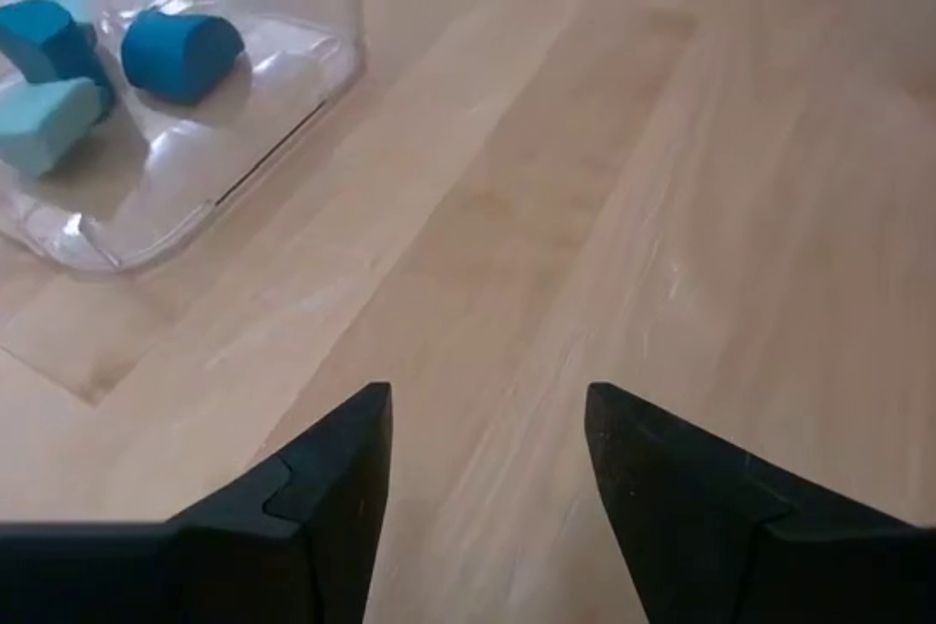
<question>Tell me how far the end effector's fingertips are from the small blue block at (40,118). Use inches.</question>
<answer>About 7.2 inches.</answer>
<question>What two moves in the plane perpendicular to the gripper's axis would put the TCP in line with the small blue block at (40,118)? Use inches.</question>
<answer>Left by 5.6 inches; up by 2.2 inches.</answer>
